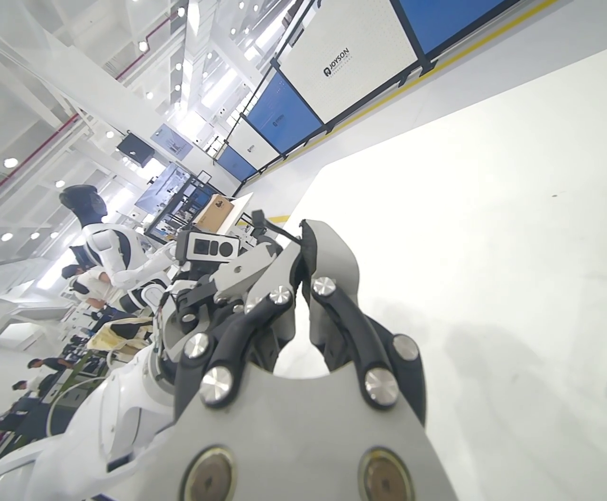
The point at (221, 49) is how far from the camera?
4198 mm
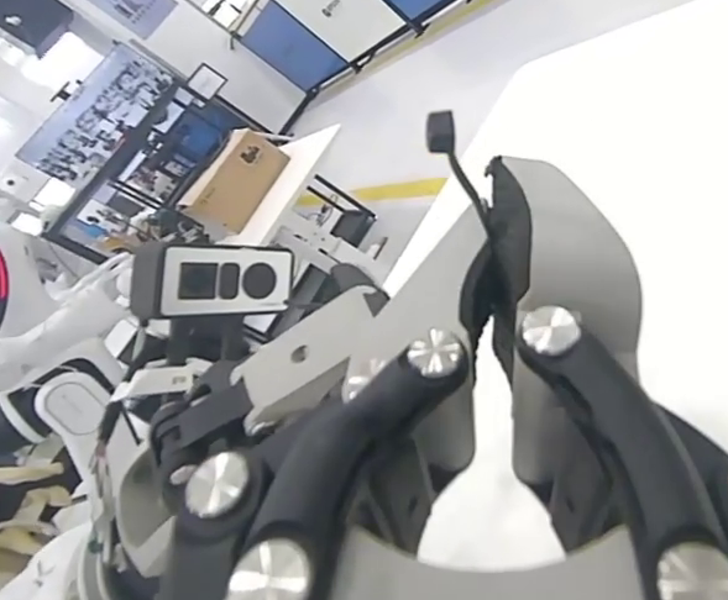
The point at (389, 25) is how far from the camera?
3791 mm
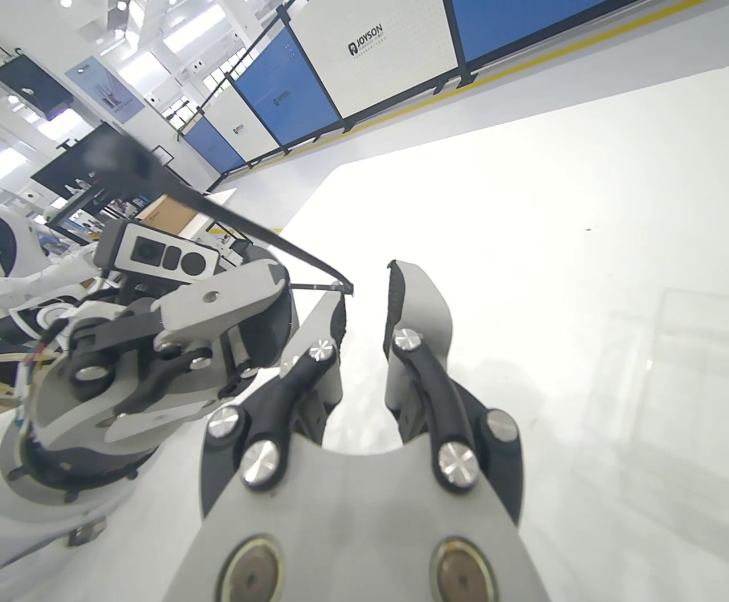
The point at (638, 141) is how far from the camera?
260 mm
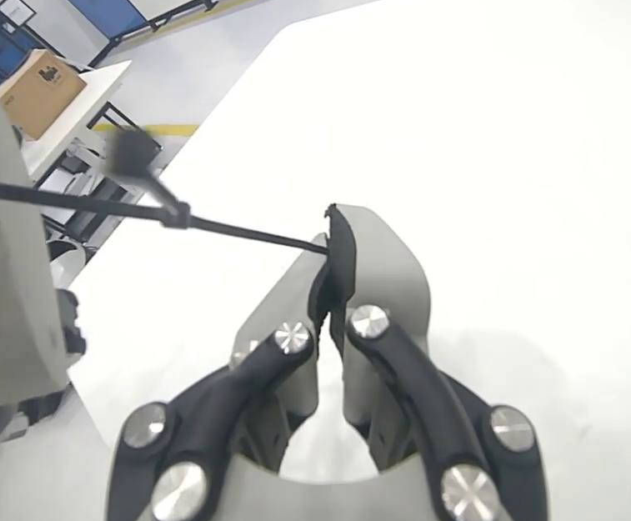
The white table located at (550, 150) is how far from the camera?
235 mm
